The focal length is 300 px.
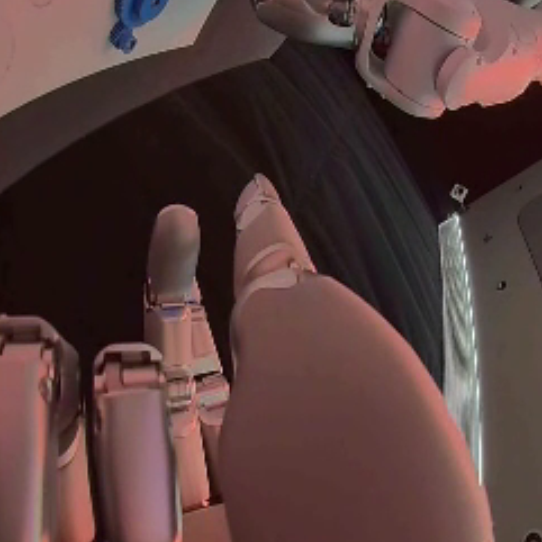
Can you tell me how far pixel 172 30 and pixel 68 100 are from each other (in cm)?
14.1

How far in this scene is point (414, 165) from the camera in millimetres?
2824

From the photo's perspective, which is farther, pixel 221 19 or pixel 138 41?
pixel 221 19

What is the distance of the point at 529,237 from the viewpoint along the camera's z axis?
1881 millimetres

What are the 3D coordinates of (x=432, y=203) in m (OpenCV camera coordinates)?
(1.685, -0.601, 2.916)

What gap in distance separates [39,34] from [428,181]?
327.3cm

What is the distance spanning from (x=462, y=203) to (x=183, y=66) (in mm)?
3212

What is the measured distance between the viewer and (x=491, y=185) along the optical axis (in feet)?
8.569

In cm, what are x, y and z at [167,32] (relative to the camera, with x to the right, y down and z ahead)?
(-12.1, -23.5, 31.8)

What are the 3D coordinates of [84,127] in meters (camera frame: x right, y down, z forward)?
(-0.225, -0.149, 0.318)

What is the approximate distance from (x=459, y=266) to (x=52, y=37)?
2.828 m

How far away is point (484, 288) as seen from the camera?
6.569ft

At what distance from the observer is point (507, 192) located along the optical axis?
7.887 ft

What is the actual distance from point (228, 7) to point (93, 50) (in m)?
0.244

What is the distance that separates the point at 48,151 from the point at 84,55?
11.0 cm

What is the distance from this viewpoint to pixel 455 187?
278.7cm

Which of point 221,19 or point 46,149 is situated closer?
point 46,149

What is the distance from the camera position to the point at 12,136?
0.696 ft

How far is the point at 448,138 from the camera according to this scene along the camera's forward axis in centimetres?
260.6

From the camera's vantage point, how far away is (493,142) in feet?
7.953
